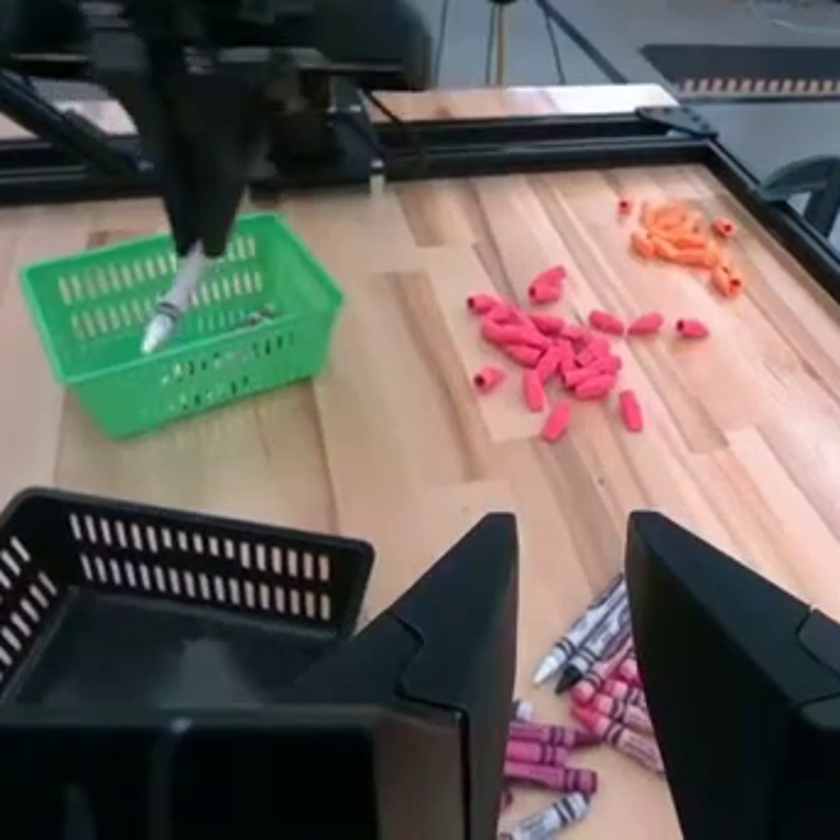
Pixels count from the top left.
In the picture, does the green tray near x=228, y=358 sit to the left or to the right of the jaws of the gripper? left
Does the black basket near x=126, y=606 lie to the left of the gripper? yes
To reach the black basket near x=126, y=606 in this image, which way should the green tray near x=228, y=358 go vertically? down
